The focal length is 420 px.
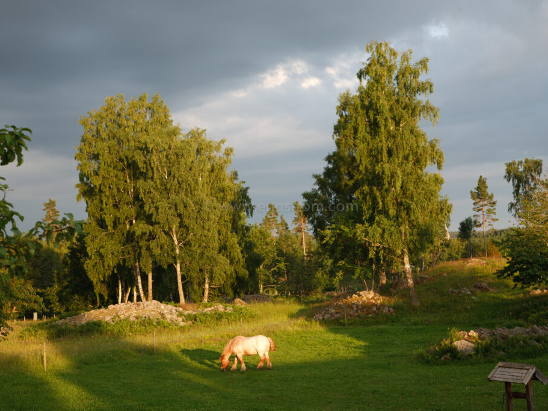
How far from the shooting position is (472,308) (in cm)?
2974

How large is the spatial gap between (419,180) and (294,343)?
1661 centimetres

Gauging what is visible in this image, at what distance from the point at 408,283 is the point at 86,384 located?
24169mm

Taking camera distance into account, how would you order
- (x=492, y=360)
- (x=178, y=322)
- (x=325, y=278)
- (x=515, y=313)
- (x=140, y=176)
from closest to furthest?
(x=492, y=360)
(x=515, y=313)
(x=178, y=322)
(x=140, y=176)
(x=325, y=278)

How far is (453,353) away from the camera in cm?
1742

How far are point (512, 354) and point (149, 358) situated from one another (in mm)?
16204

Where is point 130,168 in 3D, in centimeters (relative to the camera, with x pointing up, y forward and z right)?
(366, 4202, -1426)

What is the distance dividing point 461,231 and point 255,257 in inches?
1320

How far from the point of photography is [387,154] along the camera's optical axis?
32950 mm

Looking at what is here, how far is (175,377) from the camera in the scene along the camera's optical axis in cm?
1677

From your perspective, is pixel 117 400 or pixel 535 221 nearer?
pixel 117 400

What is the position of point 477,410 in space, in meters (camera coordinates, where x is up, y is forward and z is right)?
(-5.31, 10.80, 5.28)

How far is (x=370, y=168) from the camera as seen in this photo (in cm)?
3310

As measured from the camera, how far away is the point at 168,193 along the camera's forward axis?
1573 inches

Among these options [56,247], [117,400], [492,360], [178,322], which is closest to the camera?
[56,247]

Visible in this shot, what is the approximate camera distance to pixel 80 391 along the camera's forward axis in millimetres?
14755

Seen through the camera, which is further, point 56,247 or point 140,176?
point 140,176

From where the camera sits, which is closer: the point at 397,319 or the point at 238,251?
the point at 397,319

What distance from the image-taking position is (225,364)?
690 inches

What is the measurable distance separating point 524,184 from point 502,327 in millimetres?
48124

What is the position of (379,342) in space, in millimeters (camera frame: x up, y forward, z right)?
(-7484, 22799, 5746)

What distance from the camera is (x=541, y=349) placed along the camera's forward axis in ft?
55.1

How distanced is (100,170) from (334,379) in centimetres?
3238
